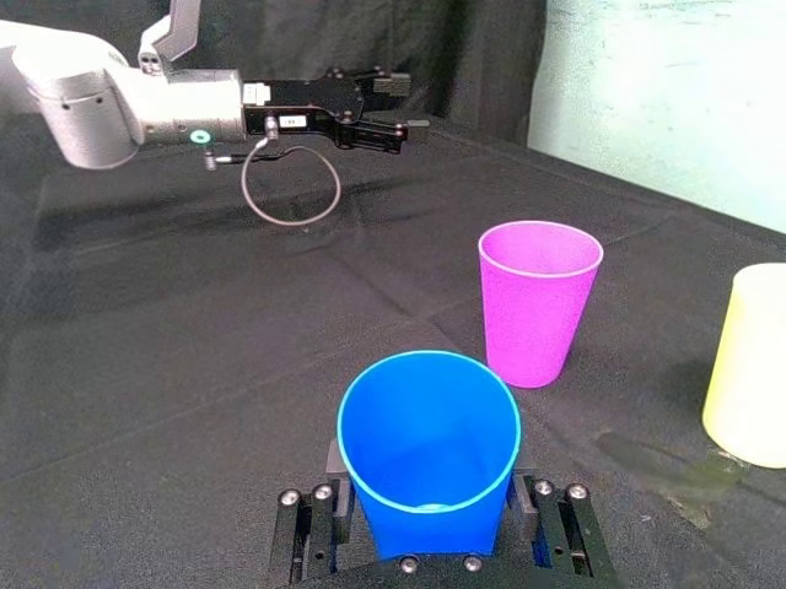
**Question:** Judging by the image, how wide do you think the purple cup at pixel 538,264 is?
**Answer:** 52 mm

**Question:** Give an estimate of the overall length of the purple cup at pixel 538,264.
**Answer:** 95 mm

**Question:** Between the purple cup at pixel 538,264 and the blue cup at pixel 430,423, what's the distance?
**Answer:** 142 mm

**Question:** How far does the camera sit from the blue cup at pixel 430,423?
**Answer:** 188 mm

**Question:** Find the depth of the purple cup at pixel 538,264.
**Answer:** 289 mm

